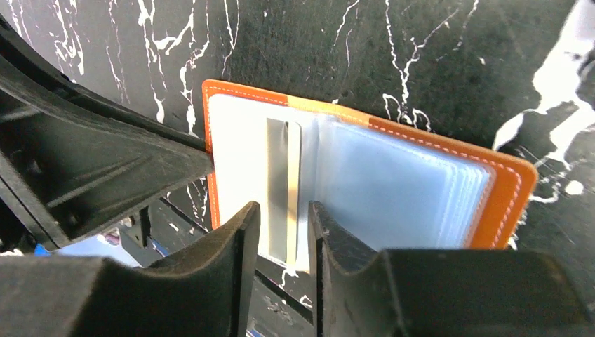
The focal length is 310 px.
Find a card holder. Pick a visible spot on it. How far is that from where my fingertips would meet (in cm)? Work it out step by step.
Where the fingertips would meet: pixel (281, 207), depth ≈ 14.9 cm
Card holder: pixel (418, 189), depth ≈ 11.6 cm
Forward = object depth - fingertip depth = 11.6 - 14.9 = -3.3 cm
Right of the fingertips ≈ 5.4 cm
Down from the fingertips ≈ -1.1 cm
Total distance = √(forward² + right² + down²) = √((-3.3)² + 5.4² + (-1.1)²) = 6.4 cm
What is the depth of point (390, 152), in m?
0.12
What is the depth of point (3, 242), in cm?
12.3
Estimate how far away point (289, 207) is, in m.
0.16
